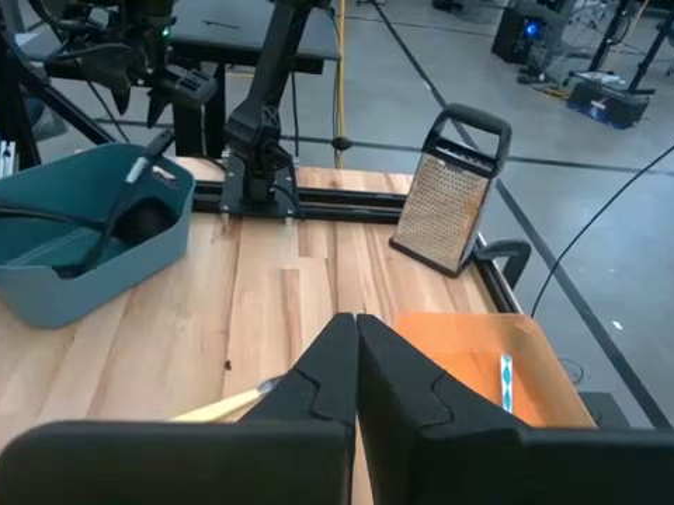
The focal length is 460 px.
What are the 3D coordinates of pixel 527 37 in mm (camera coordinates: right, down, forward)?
(2000, -2272, 4871)

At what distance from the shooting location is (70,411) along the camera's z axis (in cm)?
46.4

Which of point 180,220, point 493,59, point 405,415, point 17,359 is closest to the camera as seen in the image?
point 405,415

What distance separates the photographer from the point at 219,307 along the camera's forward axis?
1.994ft

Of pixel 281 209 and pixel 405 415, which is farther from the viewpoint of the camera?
pixel 281 209

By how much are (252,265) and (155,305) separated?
15.2 centimetres

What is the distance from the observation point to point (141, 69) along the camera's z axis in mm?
501

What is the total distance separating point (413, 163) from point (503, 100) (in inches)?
67.57

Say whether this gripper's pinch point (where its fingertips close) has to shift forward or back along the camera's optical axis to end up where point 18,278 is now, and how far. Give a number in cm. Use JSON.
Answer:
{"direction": "forward", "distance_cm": 35.6}

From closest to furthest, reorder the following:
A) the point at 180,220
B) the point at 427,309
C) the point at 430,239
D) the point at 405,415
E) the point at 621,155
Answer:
the point at 405,415
the point at 180,220
the point at 427,309
the point at 430,239
the point at 621,155

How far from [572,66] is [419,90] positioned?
6.606 feet

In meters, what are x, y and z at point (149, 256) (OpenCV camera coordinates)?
(-0.253, 0.005, 0.601)

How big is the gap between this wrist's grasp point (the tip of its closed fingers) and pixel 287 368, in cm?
46.3

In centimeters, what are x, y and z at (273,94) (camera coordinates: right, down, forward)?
(-9.8, -24.0, 68.9)

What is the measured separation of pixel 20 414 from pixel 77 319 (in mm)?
132

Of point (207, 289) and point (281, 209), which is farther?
point (281, 209)

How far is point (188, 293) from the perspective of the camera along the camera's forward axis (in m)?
0.619

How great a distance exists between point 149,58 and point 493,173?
1.527 feet

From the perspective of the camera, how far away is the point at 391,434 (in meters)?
0.073

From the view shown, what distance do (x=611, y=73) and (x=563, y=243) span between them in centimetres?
298.0

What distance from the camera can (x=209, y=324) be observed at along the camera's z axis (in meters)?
0.584

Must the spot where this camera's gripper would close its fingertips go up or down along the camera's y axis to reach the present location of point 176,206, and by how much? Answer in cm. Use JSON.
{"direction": "up", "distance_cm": 8.8}

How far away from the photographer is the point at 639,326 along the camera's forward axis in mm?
2048

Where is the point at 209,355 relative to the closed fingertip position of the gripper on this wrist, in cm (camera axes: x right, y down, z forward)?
(-16.1, 10.7, 43.8)

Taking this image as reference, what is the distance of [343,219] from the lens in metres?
0.807

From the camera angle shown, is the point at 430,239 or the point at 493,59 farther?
the point at 493,59

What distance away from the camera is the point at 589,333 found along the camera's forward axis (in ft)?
6.433
